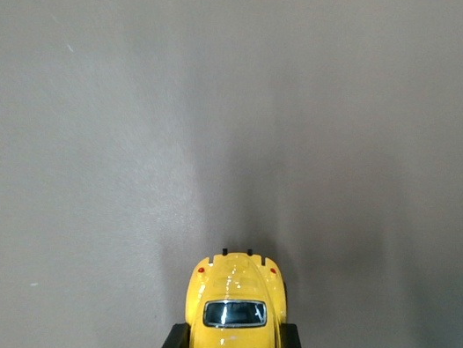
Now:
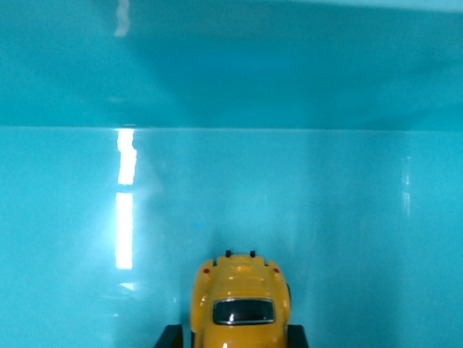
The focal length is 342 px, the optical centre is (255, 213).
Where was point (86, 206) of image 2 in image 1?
out of view
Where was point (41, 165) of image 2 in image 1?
out of view
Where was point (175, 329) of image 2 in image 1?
on the gripper
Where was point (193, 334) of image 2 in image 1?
moved
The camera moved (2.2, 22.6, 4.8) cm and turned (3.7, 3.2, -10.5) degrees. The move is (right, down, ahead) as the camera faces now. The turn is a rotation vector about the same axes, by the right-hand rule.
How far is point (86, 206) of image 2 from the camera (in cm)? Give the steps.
Same point in image 1: out of view, so can't triangulate
Depth by eye: about 16.4 cm
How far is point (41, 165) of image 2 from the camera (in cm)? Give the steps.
Same point in image 1: out of view, so can't triangulate
Depth by eye: about 16.1 cm
